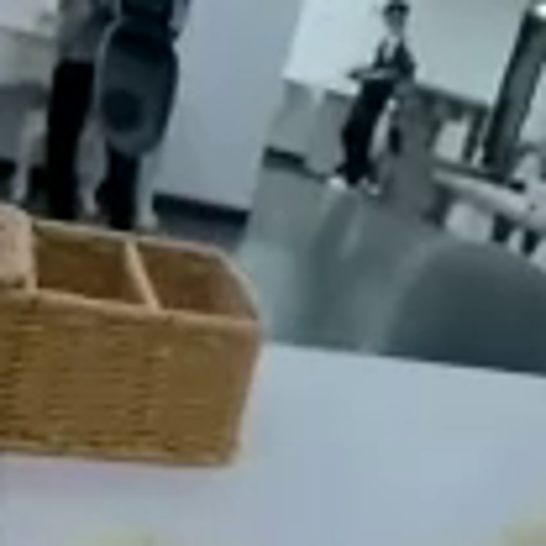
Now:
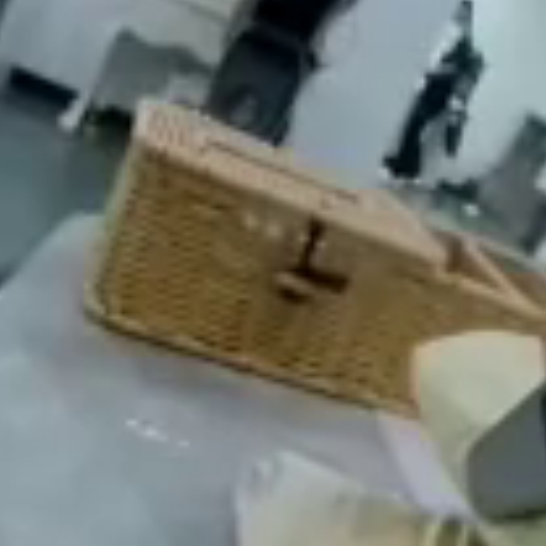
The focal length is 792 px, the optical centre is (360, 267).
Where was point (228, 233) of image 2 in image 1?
out of view
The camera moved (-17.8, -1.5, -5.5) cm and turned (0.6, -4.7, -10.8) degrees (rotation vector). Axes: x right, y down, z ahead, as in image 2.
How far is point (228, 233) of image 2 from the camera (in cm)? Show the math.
In image 1: out of view, so can't triangulate
Depth: about 39.0 cm
